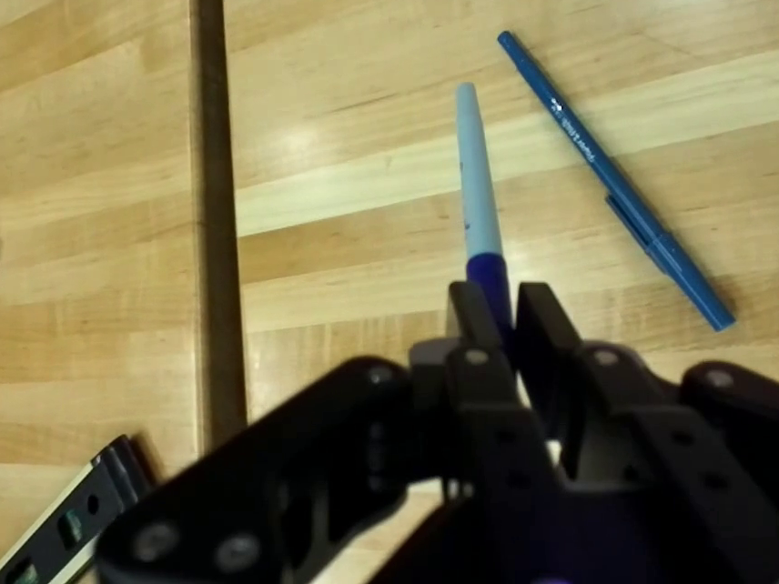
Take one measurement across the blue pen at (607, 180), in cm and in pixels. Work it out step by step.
True size ≈ 15.1 cm
Opposite edges: (497, 40), (725, 328)
Size in the image = √((725 - 497)² + (328 - 40)²) = 367 px
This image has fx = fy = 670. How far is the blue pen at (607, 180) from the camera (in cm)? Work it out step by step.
Distance = focal length × true size / size in the image = 670 × 15.1 / 367 = 27.6 cm
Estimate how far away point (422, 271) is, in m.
0.31
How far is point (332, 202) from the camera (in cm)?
33.9
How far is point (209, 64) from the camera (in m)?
0.40
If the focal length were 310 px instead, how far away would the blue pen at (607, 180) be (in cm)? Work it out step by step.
Distance = focal length × true size / size in the image = 310 × 15.1 / 367 = 12.8 cm
